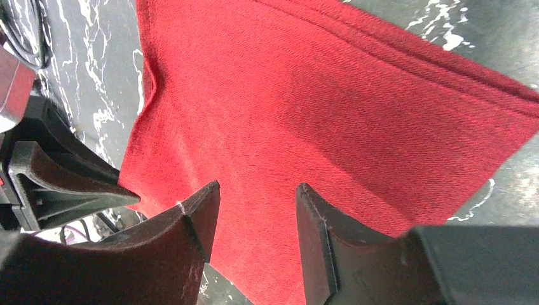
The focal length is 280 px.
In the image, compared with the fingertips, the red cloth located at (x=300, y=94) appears higher.
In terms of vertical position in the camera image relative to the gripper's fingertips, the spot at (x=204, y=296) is further down.
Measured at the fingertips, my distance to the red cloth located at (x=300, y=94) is 6.4 cm.
